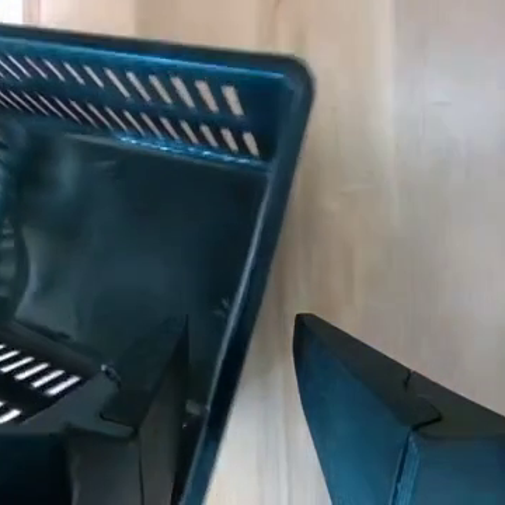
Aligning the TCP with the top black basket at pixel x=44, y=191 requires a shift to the left.
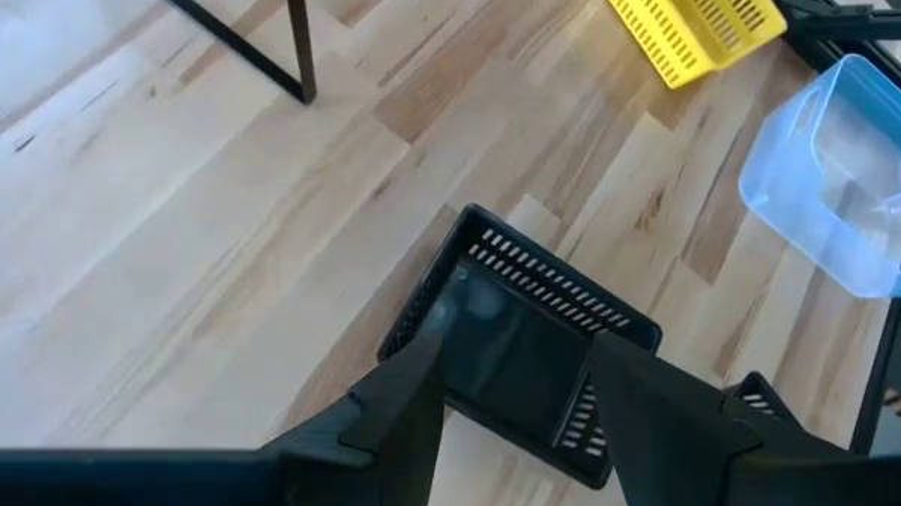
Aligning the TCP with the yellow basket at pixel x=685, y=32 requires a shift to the right.
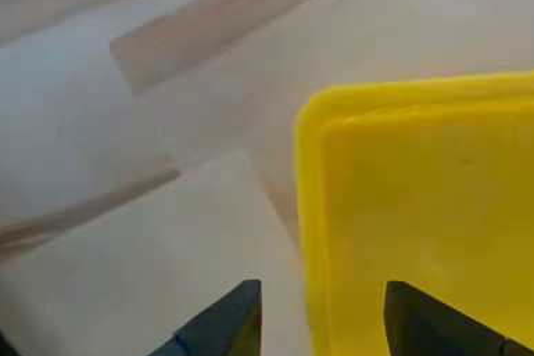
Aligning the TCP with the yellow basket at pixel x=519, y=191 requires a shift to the right.
